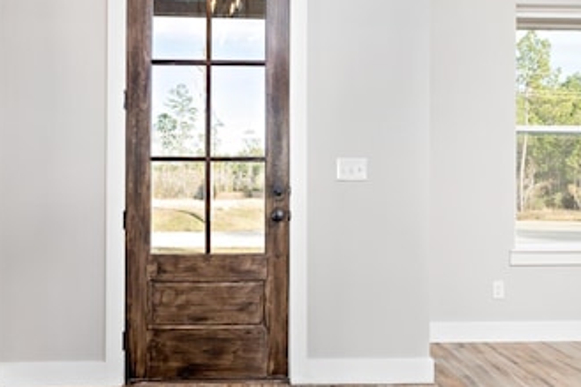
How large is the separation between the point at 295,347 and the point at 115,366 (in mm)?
961

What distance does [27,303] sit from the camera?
122 inches

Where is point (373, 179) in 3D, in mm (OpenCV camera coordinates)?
(455, -76, 3224)

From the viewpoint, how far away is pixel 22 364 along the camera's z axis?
121 inches

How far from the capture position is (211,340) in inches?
125

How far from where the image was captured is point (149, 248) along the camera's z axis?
10.4 feet

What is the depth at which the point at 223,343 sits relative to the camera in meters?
3.17

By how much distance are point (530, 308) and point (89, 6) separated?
3.46 meters

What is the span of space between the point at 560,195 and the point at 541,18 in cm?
130

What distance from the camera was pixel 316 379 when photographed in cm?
315

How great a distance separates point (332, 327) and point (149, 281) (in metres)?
1.02

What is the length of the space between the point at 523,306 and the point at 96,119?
10.2ft

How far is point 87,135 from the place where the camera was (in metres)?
3.14

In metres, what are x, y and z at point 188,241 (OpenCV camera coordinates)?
(-0.55, 0.26, 3.19)

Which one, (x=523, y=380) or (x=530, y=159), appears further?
(x=530, y=159)

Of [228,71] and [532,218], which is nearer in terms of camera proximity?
[228,71]

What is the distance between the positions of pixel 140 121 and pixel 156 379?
139cm

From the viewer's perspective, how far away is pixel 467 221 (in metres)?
4.16

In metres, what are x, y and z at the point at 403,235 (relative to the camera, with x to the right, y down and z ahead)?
(0.62, 0.23, 3.23)

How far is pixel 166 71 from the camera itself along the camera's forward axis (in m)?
3.20

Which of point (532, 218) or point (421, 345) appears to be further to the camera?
point (532, 218)
